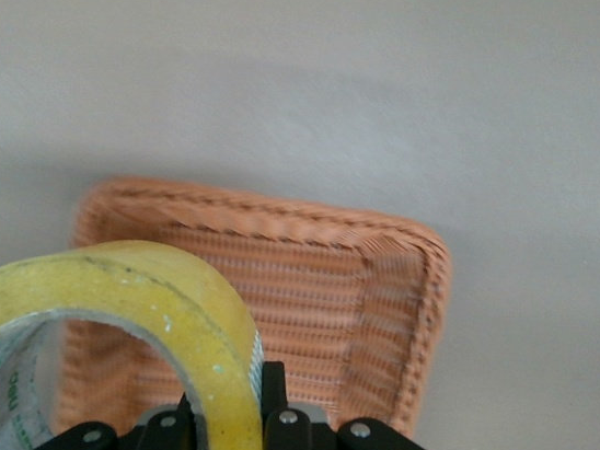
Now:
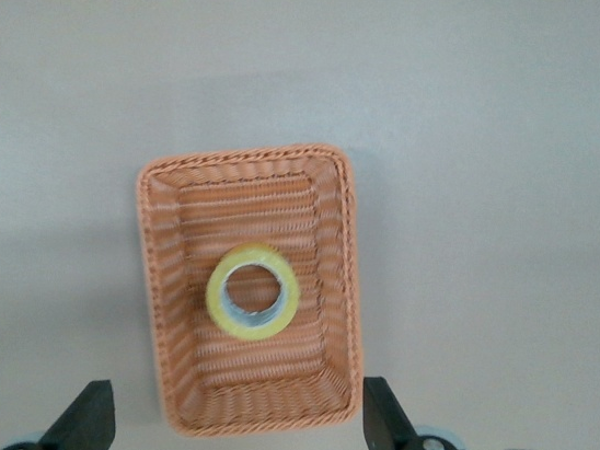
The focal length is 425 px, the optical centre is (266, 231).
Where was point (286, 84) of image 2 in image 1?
[363, 101]
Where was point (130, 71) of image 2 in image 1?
[117, 16]
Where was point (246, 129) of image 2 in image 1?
[284, 157]
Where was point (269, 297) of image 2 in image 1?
hidden
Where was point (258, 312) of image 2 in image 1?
hidden
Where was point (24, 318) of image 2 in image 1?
out of view
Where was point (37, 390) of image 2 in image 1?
out of view
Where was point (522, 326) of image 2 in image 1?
out of view
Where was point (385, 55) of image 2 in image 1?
[528, 94]
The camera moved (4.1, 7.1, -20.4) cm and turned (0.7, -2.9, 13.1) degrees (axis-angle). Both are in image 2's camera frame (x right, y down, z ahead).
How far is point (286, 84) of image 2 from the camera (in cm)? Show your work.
In image 1: (363, 101)
Lens distortion: small
Corrected for the turn = (363, 101) rotated by (-0.7, 2.9, -13.1) degrees = (353, 84)
Disparity in x = 353 − 286 = 67 px
Pixels from centre = 353 − 266 = 87 px
Depth = (focal length × move right − pixels from centre × move ahead) ÷ disparity = (425 × 4.1 − 87 × (-20.4)) ÷ 67 = (1742.5 − (-1774.8)) ÷ 67 = 3517.3 ÷ 67 = 52.5 cm
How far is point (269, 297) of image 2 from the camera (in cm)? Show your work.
In image 1: hidden, so can't triangulate
Depth ≈ 55.6 cm
